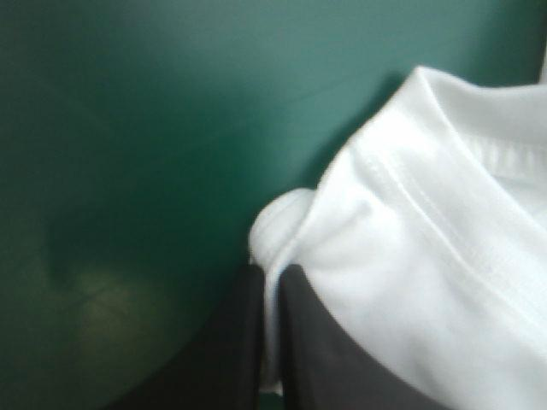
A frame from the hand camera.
<question>From this vantage point, how far off is the spot at pixel x=192, y=102?</question>
<answer>~0.116 metres</answer>
<question>Please tell me the depth of the spot at pixel x=122, y=45 as seen from the camera.</question>
<answer>~0.112 metres</answer>
<question>Does the spot at pixel x=367, y=12 sit beyond the 0.06 metres mark from the camera?</question>
<answer>yes</answer>
<question>I'd like the distance from the camera to the spot at pixel x=138, y=146.</question>
<answer>~0.117 metres</answer>
<question>What's the depth of the spot at pixel x=130, y=241 in this frame?</question>
<answer>~0.121 metres</answer>
<question>If I'm looking through this camera, how far away is the spot at pixel x=525, y=54?</question>
<answer>~0.123 metres</answer>
<question>Distance of the spot at pixel x=16, y=237 from camera < 0.059 metres?</question>
<answer>no</answer>
<question>How far are the spot at pixel x=192, y=102 and the spot at pixel x=138, y=146 from each other?</question>
<answer>~0.019 metres</answer>
